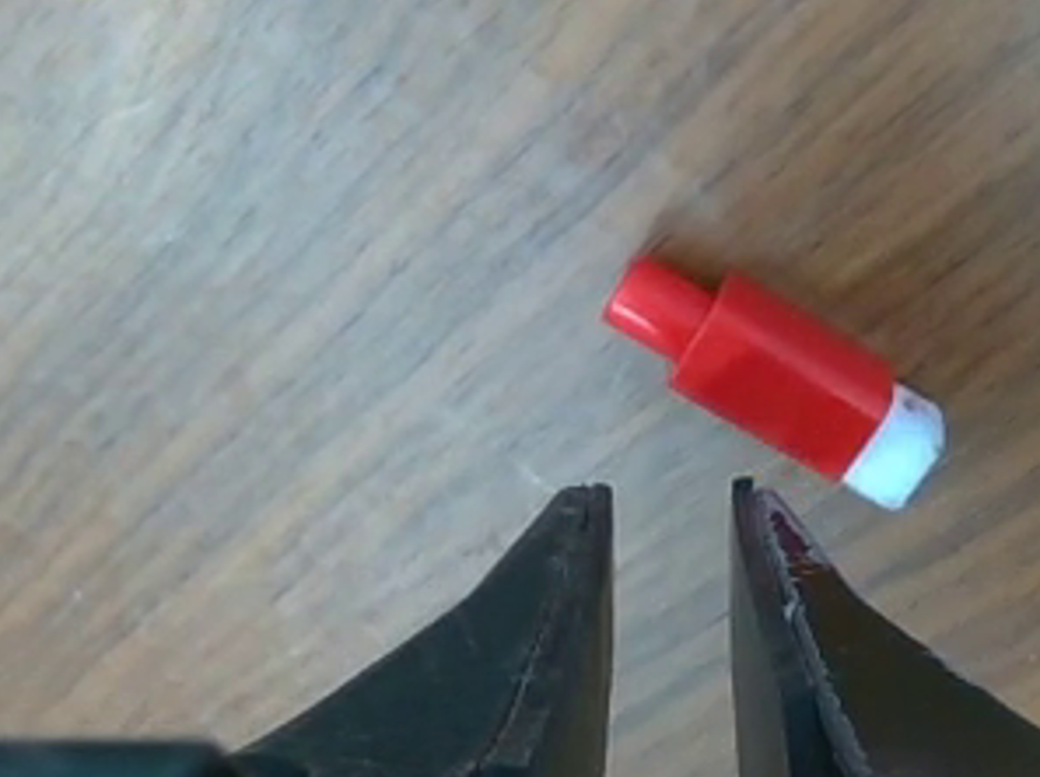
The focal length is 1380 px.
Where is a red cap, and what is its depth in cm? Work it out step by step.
Location: (775, 386)
Opposite edges: (622, 277), (928, 467)
Size in the image = √((928 − 622)² + (467 − 277)²) = 360 px
Physical size ≈ 4.2 cm
Depth = focal length × physical size ÷ size in the image = 1380 × 4.2 ÷ 360 = 16.1 cm
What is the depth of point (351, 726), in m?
0.08
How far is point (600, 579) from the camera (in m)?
0.12
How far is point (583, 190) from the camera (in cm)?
16.3
